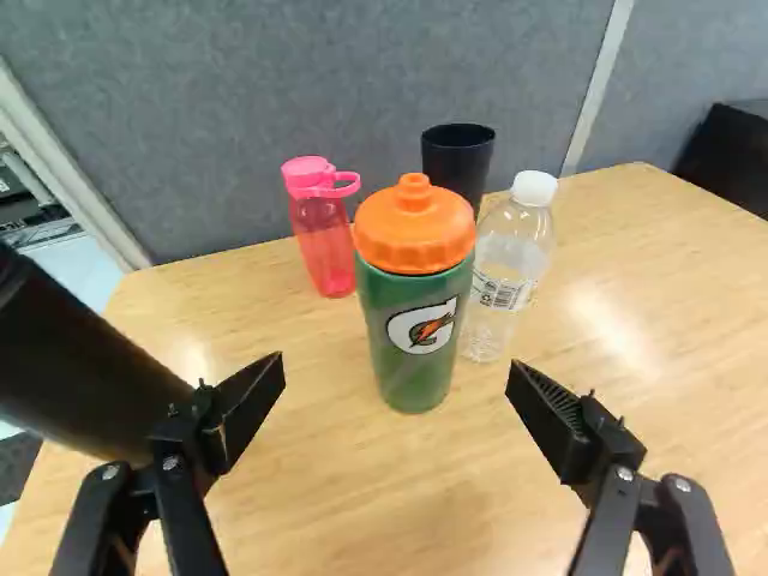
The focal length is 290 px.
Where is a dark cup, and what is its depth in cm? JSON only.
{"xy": [457, 162], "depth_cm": 31.9}
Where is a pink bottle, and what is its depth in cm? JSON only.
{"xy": [325, 240], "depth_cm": 33.1}
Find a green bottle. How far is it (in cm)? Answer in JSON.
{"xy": [412, 330], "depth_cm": 17.7}
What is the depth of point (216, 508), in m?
0.23
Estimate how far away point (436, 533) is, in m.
0.21
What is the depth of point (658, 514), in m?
0.10
